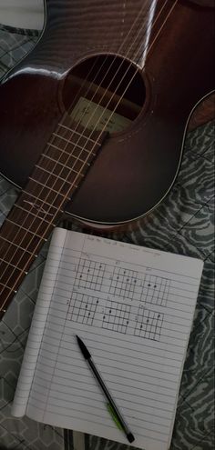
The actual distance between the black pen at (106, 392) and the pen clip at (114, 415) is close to 1.2 inches.
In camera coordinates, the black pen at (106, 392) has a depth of 38.4 inches.
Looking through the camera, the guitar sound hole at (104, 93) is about 39.1 inches away.
